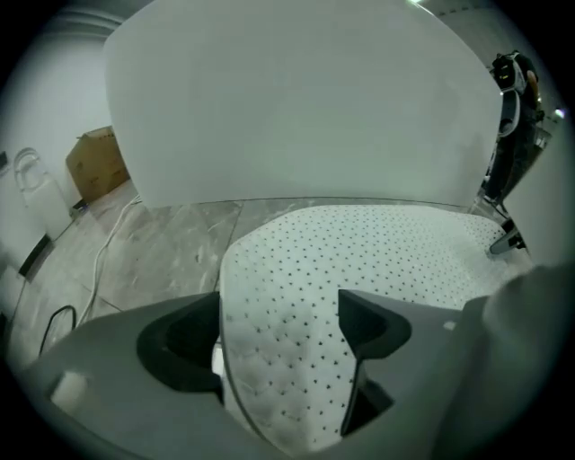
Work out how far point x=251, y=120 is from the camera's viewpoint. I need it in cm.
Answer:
24.2 centimetres
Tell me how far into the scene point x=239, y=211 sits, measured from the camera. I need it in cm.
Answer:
31.3 centimetres
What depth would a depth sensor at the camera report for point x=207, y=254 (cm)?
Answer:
22.4 centimetres
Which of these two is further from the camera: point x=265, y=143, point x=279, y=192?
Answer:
point x=279, y=192
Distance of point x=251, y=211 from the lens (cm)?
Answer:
31.1 centimetres
